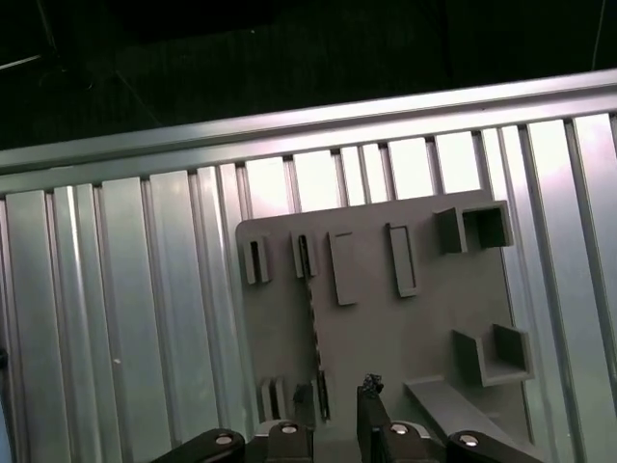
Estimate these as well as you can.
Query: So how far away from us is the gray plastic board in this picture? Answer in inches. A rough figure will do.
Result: 12
